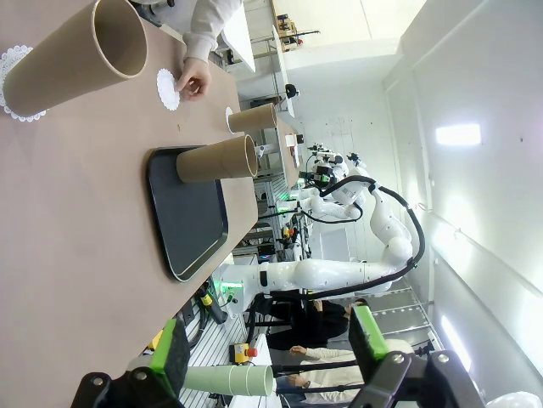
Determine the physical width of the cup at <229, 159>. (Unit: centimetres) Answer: Somewhere near 7.1 cm.
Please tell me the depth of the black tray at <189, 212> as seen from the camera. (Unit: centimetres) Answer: That's 66.1 cm.
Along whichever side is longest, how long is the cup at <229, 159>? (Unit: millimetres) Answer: It comes to about 165 mm.
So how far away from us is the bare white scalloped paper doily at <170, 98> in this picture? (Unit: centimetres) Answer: Approximately 62.6 cm.
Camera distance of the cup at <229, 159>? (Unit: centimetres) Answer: About 58.0 cm from the camera.
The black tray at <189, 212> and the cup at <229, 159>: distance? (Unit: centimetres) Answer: I'd say 16.3 cm.
